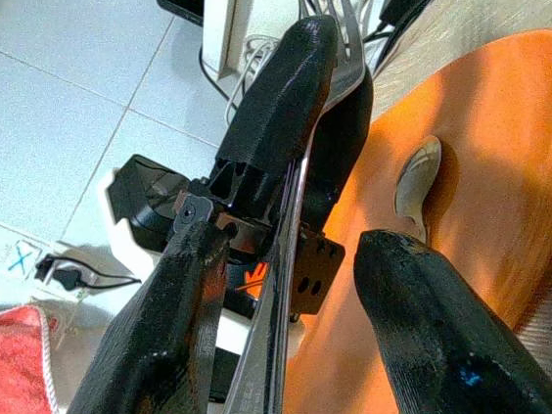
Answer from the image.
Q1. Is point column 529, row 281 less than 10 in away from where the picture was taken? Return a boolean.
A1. True

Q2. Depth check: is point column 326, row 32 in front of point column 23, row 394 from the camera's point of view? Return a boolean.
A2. True

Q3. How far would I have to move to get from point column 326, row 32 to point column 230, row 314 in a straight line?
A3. 3.9 in

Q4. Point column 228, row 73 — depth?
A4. 30.8 in

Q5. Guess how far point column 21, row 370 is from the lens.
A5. 23.4 in

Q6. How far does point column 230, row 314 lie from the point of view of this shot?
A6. 5.0 in

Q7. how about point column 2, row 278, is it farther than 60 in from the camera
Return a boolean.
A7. False

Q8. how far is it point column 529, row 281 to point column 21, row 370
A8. 28.2 in

